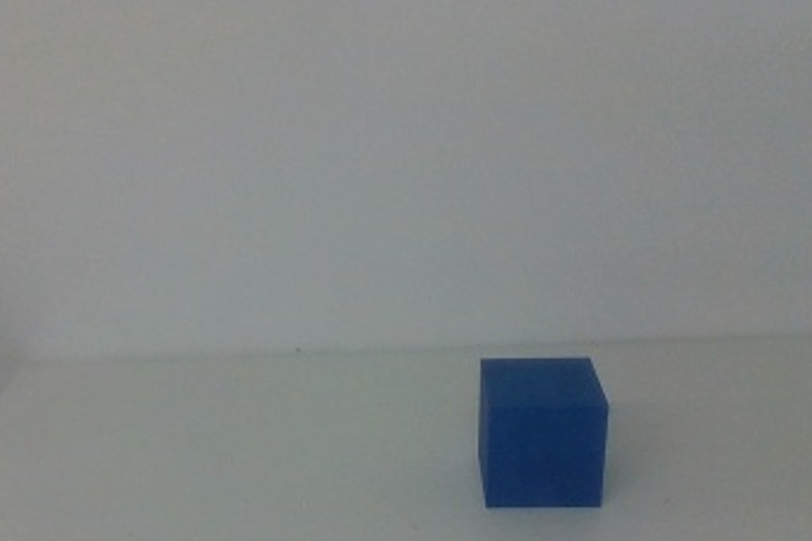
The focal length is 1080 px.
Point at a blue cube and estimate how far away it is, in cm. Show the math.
Pixel: (541, 393)
Endpoints: (542, 359), (542, 506)
Apparent size = 506 − 359 = 147 px
Physical size ≈ 6.8 cm
Distance from the camera = focal length × physical size ÷ apparent size = 1080 × 6.8 ÷ 147 = 50.0 cm
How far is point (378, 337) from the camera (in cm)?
64.4
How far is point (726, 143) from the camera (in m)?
0.584
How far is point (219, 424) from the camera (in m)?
0.580
